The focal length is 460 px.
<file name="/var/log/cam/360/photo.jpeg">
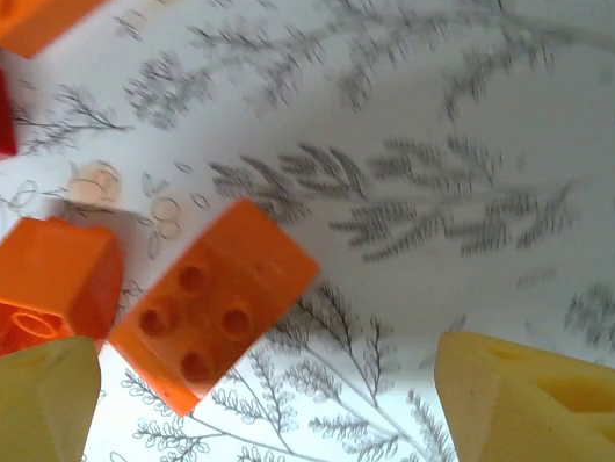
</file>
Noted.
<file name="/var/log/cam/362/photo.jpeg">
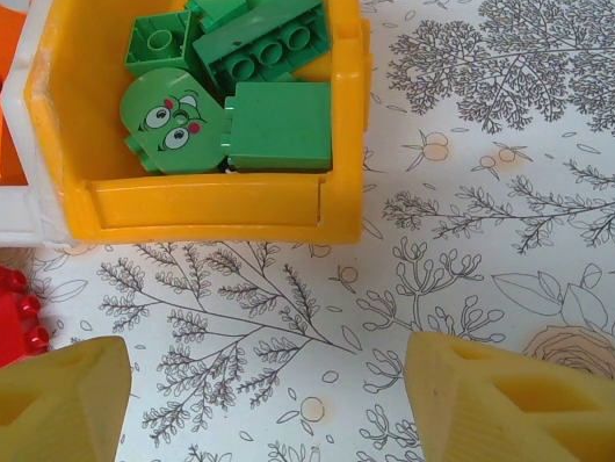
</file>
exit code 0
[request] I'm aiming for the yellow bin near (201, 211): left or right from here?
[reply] Left
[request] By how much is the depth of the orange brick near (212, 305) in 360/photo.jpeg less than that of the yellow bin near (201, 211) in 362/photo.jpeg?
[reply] 53 mm
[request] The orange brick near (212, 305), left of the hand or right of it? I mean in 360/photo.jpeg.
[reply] Left
